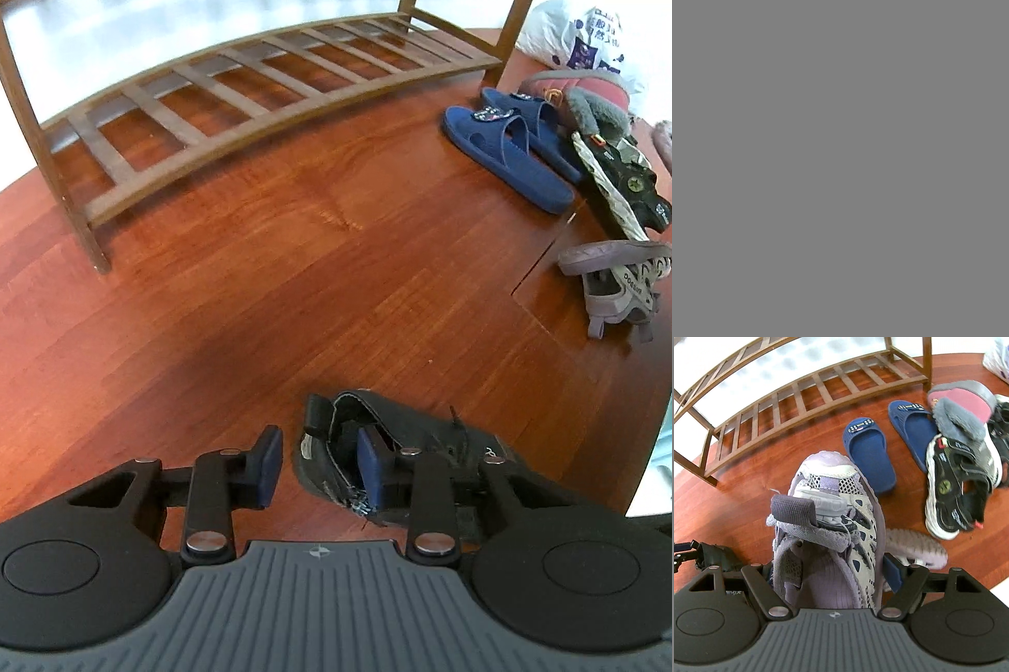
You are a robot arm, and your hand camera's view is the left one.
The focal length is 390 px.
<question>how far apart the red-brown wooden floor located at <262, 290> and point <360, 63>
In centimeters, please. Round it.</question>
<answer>45</answer>
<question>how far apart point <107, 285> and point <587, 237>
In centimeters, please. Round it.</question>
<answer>52</answer>
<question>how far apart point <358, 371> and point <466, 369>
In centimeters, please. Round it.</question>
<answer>9</answer>
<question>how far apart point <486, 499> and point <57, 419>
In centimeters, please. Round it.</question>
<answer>28</answer>
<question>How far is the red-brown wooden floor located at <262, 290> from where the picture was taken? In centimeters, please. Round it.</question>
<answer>30</answer>
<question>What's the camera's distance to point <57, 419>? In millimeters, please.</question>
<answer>228</answer>
